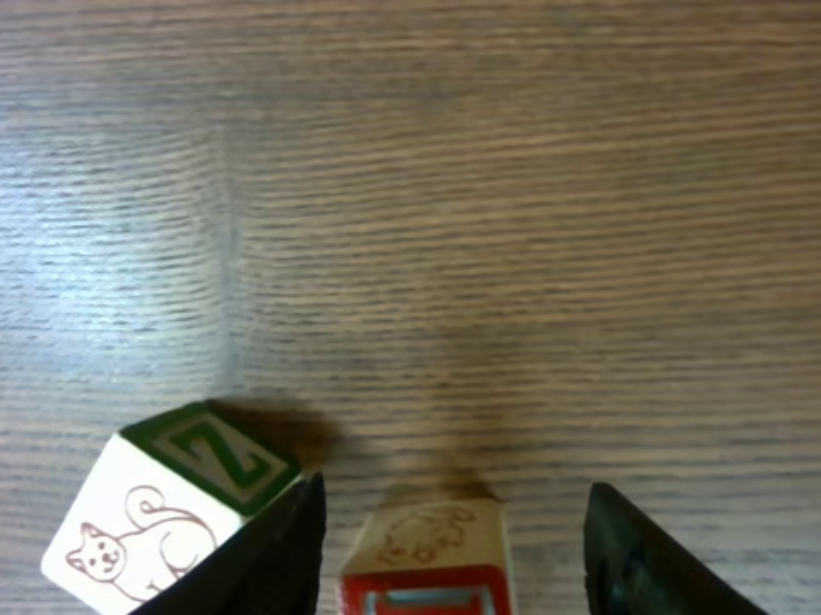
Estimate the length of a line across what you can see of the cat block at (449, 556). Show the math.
Actual size ≈ 2.9 cm
Opposite edges: (349, 556), (508, 556)
Size in the image = 508 - 349 = 159 px
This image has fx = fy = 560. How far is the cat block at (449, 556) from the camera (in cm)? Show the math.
Distance from the camera = focal length × actual size / size in the image = 560 × 2.9 / 159 = 10.2 cm
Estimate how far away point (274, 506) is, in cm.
8.1
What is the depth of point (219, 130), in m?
0.125
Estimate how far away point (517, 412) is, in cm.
12.3
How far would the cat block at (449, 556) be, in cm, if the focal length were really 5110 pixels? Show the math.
Distance from the camera = focal length × actual size / size in the image = 5110 × 2.9 / 159 = 93.2 cm
